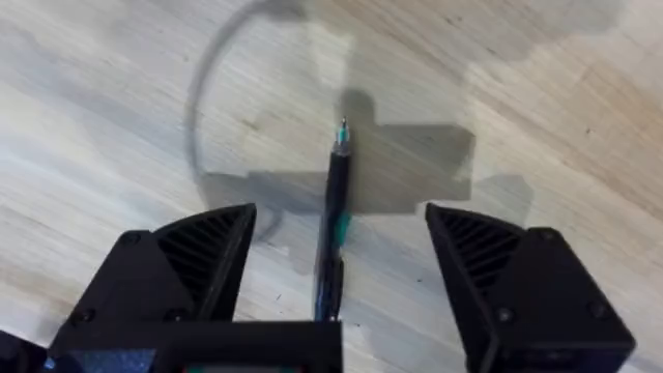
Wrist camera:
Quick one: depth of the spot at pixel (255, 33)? Depth: 18.6 centimetres.
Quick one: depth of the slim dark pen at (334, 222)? Depth: 21.8 centimetres.
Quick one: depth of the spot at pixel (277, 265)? Depth: 24.4 centimetres.
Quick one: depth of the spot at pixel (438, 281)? Depth: 24.3 centimetres.
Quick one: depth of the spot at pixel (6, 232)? Depth: 24.2 centimetres.
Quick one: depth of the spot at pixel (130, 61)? Depth: 19.4 centimetres.
